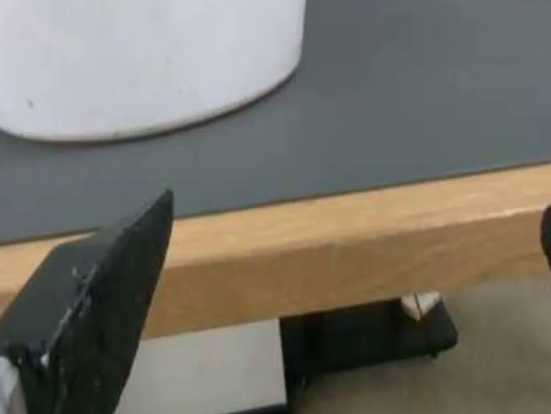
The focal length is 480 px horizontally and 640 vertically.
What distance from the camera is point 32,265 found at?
0.17 meters

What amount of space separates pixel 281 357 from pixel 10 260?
0.91 metres

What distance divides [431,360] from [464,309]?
20.7 centimetres

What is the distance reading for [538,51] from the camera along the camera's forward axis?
285mm

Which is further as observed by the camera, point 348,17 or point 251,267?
point 348,17

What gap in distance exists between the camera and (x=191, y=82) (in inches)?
9.00

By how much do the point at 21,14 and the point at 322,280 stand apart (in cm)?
14.9

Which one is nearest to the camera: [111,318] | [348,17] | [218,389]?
[111,318]

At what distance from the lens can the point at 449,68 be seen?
0.28m

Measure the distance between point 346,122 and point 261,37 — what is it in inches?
2.18

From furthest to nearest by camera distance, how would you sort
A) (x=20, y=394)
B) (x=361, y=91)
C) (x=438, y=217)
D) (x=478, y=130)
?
(x=361, y=91), (x=478, y=130), (x=438, y=217), (x=20, y=394)

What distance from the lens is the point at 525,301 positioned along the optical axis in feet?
4.24

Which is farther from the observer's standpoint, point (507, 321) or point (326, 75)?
point (507, 321)

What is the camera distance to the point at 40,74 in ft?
0.72

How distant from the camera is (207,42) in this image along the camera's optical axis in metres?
0.23

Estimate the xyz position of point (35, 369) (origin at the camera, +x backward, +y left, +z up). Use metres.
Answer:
(-0.077, 0.037, -0.019)

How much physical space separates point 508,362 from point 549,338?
0.14 meters

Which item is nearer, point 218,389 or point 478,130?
point 478,130

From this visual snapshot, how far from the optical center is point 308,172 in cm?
19.5

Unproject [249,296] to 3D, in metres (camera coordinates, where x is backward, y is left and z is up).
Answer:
(-0.170, 0.009, -0.024)

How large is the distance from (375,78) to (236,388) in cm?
87.6

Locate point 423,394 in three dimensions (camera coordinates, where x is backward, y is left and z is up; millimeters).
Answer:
(-1081, -347, -328)

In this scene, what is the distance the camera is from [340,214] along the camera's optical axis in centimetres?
17.3
